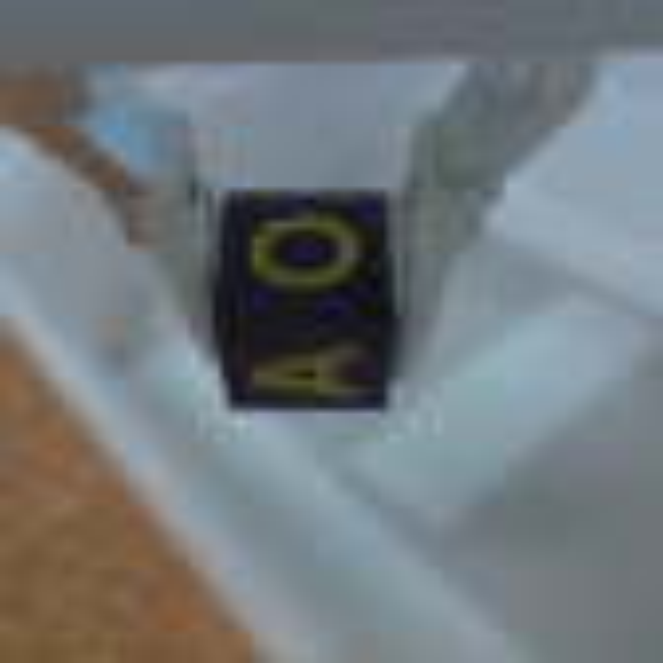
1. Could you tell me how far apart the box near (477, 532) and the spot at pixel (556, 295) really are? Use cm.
12.7 cm
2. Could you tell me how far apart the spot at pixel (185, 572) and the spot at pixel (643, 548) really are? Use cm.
15.7 cm
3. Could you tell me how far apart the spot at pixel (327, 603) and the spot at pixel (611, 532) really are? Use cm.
9.8 cm
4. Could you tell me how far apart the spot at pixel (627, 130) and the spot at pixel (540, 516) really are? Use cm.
19.3 cm
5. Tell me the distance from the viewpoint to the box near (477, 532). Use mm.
285 mm
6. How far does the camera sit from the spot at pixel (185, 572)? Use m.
0.299 m
